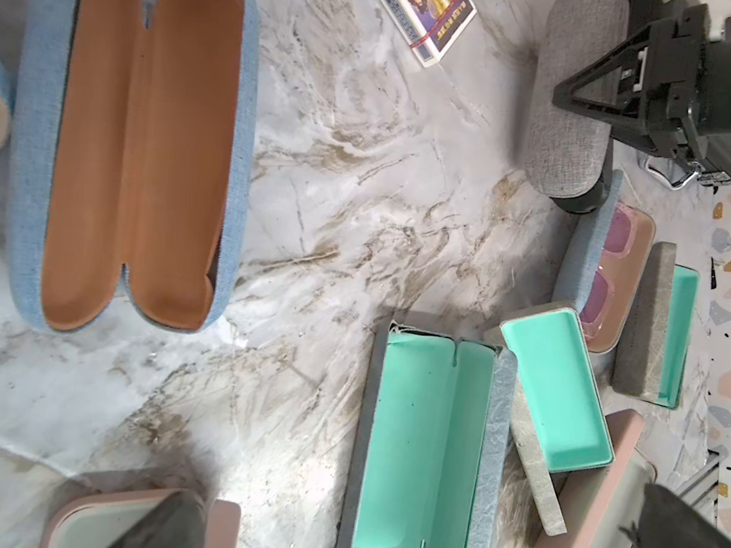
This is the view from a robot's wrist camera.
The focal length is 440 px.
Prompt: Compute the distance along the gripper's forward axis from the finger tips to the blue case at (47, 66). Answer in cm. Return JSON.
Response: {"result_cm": 10.4}

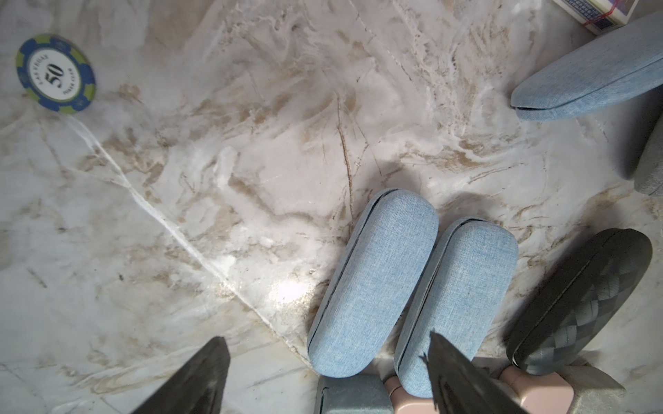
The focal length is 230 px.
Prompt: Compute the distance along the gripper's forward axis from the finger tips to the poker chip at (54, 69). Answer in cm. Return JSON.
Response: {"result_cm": 10.2}

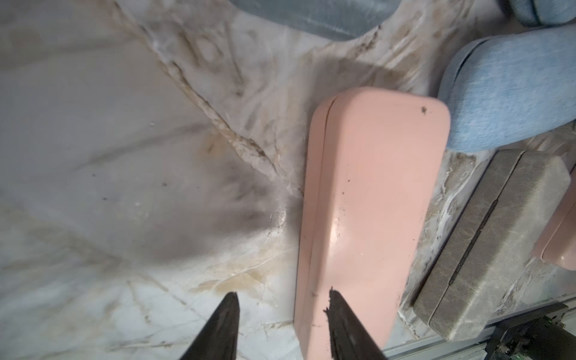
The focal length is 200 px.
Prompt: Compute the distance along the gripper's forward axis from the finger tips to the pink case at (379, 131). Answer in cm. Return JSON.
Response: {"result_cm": 2.8}

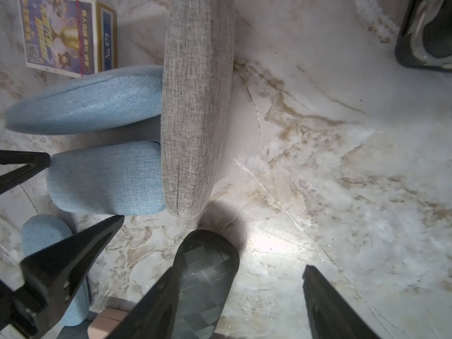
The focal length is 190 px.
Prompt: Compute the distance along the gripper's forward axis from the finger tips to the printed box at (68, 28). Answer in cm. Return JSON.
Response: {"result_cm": 13.4}

